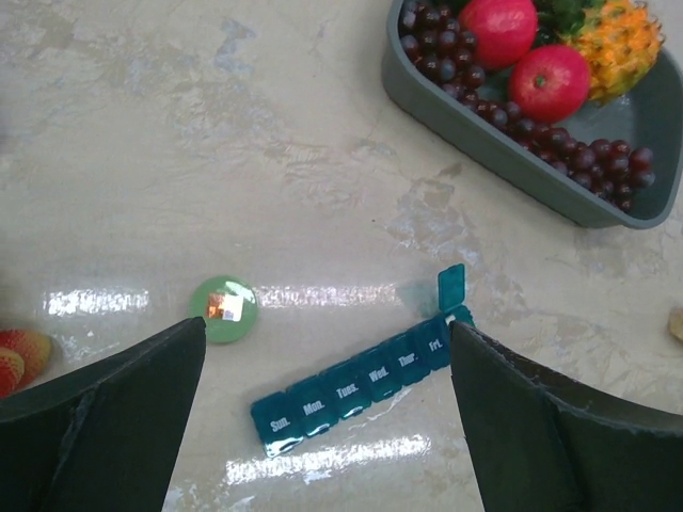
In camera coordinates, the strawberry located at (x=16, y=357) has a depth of 9.0 in.
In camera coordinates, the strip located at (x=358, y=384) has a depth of 12.5 in.
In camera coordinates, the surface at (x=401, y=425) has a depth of 13.6 in.
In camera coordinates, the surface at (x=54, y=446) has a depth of 2.7 in.
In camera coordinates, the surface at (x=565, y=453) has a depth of 2.8 in.
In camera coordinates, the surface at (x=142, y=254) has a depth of 12.2 in.
